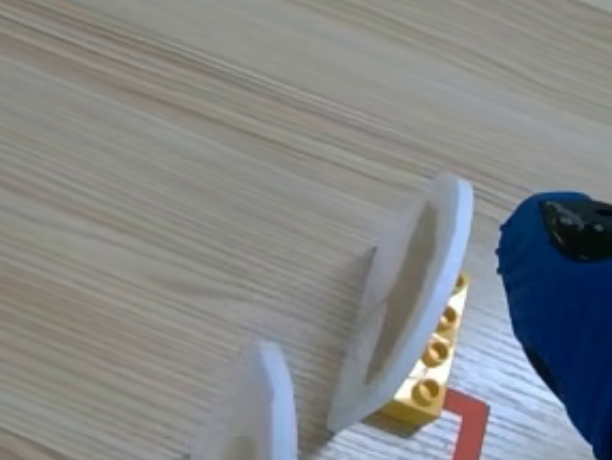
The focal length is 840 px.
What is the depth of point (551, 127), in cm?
42.4
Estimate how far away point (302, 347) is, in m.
0.35
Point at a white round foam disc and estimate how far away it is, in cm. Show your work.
Pixel: (418, 262)
Endpoints: (365, 415), (446, 174)
Size in pixels = √((446 - 365)² + (415 - 174)²) = 254 px
Physical size ≈ 9.1 cm
Distance = focal length · physical size / size in pixels = 840 · 9.1 / 254 = 30.1 cm
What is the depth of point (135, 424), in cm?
32.7
